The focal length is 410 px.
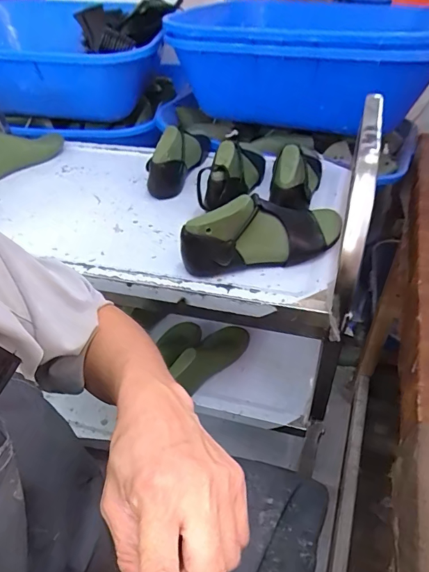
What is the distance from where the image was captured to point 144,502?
0.19 m

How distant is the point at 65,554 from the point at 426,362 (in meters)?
0.43

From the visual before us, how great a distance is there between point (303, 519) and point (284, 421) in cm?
16.9

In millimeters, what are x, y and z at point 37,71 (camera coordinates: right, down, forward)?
(-393, -469, 956)

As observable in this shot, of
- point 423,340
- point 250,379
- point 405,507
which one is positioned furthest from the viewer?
point 250,379

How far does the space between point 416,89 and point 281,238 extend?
0.47 metres

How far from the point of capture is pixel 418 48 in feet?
2.40

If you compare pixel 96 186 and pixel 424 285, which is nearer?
pixel 424 285

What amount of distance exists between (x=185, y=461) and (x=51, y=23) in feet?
4.72

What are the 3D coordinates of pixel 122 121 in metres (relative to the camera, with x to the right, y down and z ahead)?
(-0.246, -0.430, 1.133)

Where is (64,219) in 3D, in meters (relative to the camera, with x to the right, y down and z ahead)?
(-0.266, -0.115, 0.735)

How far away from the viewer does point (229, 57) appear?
906 millimetres

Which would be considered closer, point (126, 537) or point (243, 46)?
point (126, 537)

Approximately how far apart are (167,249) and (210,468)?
18.39 inches

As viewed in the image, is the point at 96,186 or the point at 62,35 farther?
the point at 62,35

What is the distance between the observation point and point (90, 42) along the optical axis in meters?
1.22

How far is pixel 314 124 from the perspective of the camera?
936mm

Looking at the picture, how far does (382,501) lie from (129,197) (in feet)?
3.10

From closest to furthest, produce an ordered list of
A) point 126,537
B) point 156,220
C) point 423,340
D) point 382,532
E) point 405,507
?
point 126,537, point 405,507, point 423,340, point 156,220, point 382,532

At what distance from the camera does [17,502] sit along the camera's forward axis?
211mm

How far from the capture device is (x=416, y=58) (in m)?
0.74

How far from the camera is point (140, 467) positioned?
8.20 inches

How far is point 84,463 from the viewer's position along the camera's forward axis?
1.021 feet
